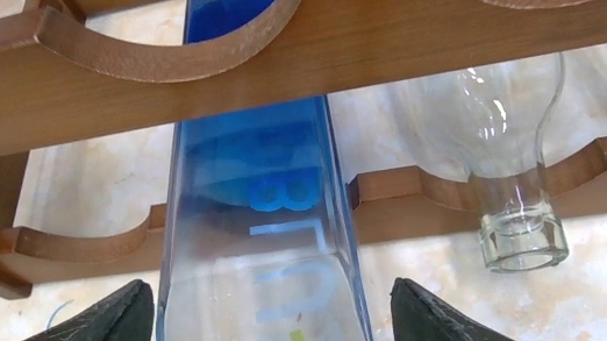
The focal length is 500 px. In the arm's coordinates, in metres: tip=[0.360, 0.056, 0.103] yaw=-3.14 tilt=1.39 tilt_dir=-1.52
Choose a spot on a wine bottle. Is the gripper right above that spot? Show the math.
Wine bottle: pixel (264, 228)
Going straight down, the gripper lands at: (273, 290)
Offset right in the picture ~ -0.002 m
Offset up in the picture ~ 0.018 m
Picture right, in the arm's axes = (cos(yaw), sin(yaw)) = (cos(-3.14), sin(-3.14)) = (-1.000, -0.002)
Picture up, in the arm's axes = (-sin(yaw), cos(yaw)) = (0.002, -1.000)
Move = offset right * picture right + offset up * picture up = -0.002 * (-1.000, -0.002) + 0.018 * (0.002, -1.000) = (0.002, -0.018) m
Goal = tip + move = (0.360, 0.056) + (0.002, -0.018) = (0.362, 0.038) m
Length of the move = sqrt(0.002**2 + (-0.018)**2) = 0.018 m
Lined up (within 0.02 m)? 0.018 < 0.02, so yes
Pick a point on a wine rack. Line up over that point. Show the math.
Wine rack: pixel (142, 55)
Going straight down, the gripper lands at: (273, 290)
Offset right in the picture ~ -0.025 m
Offset up in the picture ~ 0.053 m
Picture right, in the arm's axes = (cos(yaw), sin(yaw)) = (cos(-3.14), sin(-3.14)) = (-1.000, -0.002)
Picture up, in the arm's axes = (-sin(yaw), cos(yaw)) = (0.002, -1.000)
Move = offset right * picture right + offset up * picture up = -0.025 * (-1.000, -0.002) + 0.053 * (0.002, -1.000) = (0.025, -0.053) m
Goal = tip + move = (0.360, 0.056) + (0.025, -0.053) = (0.385, 0.003) m
Length of the move = sqrt(0.025**2 + (-0.053)**2) = 0.059 m
Lined up to begin with (within 0.02 m)? 0.059 >= 0.02, so no
